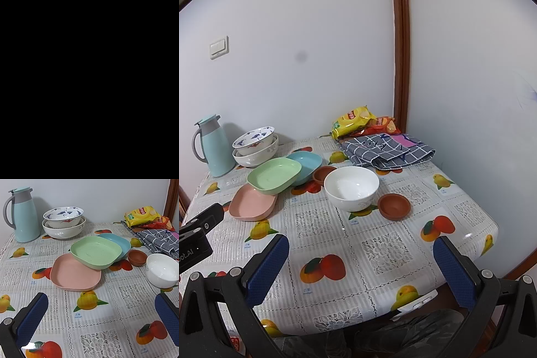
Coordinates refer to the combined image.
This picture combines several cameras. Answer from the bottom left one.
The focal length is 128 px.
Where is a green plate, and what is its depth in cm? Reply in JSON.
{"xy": [96, 254], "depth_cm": 40.9}
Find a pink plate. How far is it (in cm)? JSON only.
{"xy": [75, 273], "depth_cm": 37.5}
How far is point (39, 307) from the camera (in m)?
0.088
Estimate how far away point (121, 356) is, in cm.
20.3
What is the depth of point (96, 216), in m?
0.685
